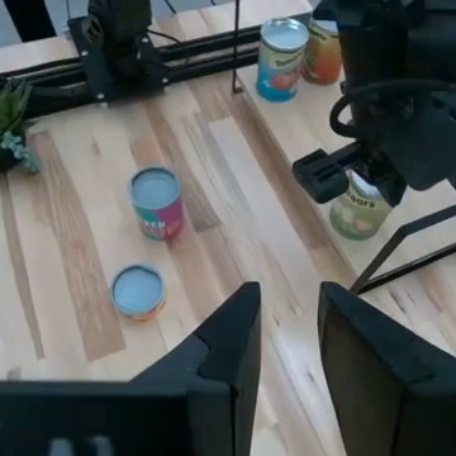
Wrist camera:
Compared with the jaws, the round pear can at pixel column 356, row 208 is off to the right.
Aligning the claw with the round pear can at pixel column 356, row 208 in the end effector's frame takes 4.3 inches to the right and 3.7 inches down.
